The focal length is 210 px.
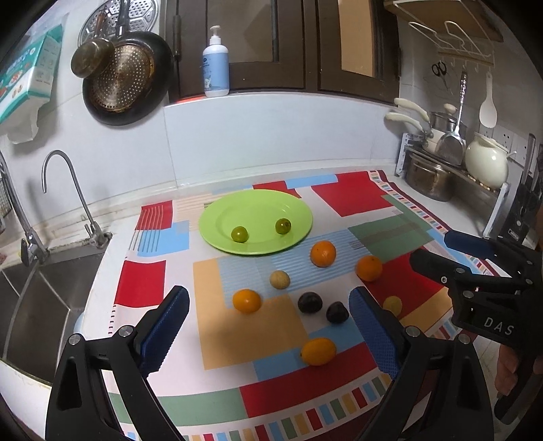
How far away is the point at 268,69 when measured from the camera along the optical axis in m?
0.43

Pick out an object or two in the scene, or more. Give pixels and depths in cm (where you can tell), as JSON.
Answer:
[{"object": "pump bottle", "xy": [216, 64], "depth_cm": 34.0}, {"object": "sink", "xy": [31, 292]}, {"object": "patchwork cloth", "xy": [356, 200], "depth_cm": 48.8}, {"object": "faucet", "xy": [80, 194]}]

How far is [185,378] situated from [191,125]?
471 millimetres

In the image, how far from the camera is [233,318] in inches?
9.71

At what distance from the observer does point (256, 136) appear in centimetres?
46.9

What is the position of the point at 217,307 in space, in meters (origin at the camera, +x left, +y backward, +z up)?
(0.069, -0.259, -0.103)

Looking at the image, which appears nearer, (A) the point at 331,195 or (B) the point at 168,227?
(B) the point at 168,227

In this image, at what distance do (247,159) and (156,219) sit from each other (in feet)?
0.86

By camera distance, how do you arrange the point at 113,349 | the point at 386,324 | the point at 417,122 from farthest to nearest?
the point at 417,122, the point at 386,324, the point at 113,349

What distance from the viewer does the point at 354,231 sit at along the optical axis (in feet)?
1.27

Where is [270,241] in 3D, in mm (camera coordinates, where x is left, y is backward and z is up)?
(-3, -357, -18)

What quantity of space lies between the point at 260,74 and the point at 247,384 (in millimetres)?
622

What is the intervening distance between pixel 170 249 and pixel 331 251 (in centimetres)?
27.9

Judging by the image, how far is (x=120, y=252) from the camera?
1.140 feet

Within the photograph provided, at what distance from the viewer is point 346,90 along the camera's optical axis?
0.51 m

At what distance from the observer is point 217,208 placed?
43.3 cm

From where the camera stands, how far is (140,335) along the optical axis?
0.06 m

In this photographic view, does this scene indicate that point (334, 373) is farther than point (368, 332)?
Yes
